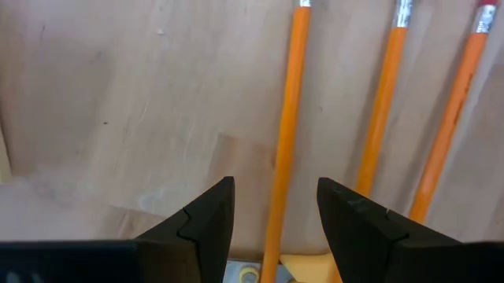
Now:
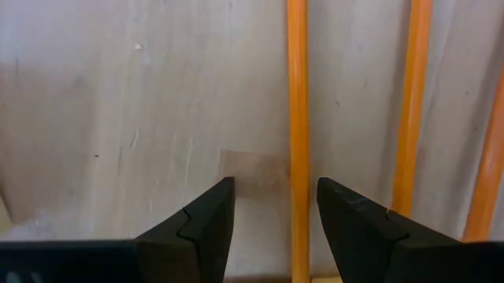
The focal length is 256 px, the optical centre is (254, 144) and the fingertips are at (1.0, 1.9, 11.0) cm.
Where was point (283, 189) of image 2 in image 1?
[266, 175]
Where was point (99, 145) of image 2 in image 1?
[109, 114]
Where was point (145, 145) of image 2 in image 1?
[151, 120]
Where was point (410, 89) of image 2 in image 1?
[379, 106]
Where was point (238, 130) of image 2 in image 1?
[236, 119]
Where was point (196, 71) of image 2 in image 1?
[207, 63]
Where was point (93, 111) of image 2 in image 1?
[108, 82]
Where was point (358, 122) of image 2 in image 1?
[335, 126]
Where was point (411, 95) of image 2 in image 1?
[379, 111]
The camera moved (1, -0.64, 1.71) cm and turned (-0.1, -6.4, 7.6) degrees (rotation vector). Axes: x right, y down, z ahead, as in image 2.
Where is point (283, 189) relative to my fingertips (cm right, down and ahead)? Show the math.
Match in image 1: (266, 175)
Lens distortion: small
Corrected for the turn = (266, 175) rotated by (0.1, 6.4, -7.6) degrees = (299, 171)
Parallax in y = 171 − 189 = -18 px
Pixels from centre = 171 − 144 = 27 px
Depth = (focal length × move down − pixels from centre × move ahead) ÷ parallax = (256 × (-0.64) − 27 × 1.71) ÷ (-18) = (-163.84 − 46.17) ÷ (-18) = -210.01 ÷ (-18) = 11.7 cm
Right of the camera = (x − centre x) × depth ÷ focal length = (283 − 254) × 11.7 ÷ 256 = 1.3 cm
Down from the camera = (y − centre y) × depth ÷ focal length = (189 − 144) × 11.7 ÷ 256 = 2.1 cm
From the fingertips = (right, down, depth) − fingertips = (1.3, 2.1, 11.7) − (1.0, 1.9, 11.0) = (0.3, 0.2, 0.7) cm
Between the fingers? maybe
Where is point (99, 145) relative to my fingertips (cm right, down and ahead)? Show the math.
Match in image 1: (109, 114)
Lens distortion: small
Corrected for the turn = (109, 114) rotated by (0.1, 6.4, -7.6) degrees = (142, 132)
Parallax in x = 142 − 99 = 43 px
Pixels from centre = 142 − 254 = -112 px
Depth = (focal length × move right − pixels from centre × move ahead) ÷ parallax = (256 × 1 − (-112) × 1.71) ÷ 43 = (256 − (-191.52)) ÷ 43 = 447.52 ÷ 43 = 10.4 cm
Right of the camera = (x − centre x) × depth ÷ focal length = (99 − 254) × 10.4 ÷ 256 = -6.3 cm
Down from the camera = (y − centre y) × depth ÷ focal length = (145 − 144) × 10.4 ÷ 256 = 0.0 cm
From the fingertips = (right, down, depth) − fingertips = (-6.3, 0.0, 10.4) − (1.0, 1.9, 11.0) = (-7.3, -1.9, -0.6) cm
Between the fingers? no
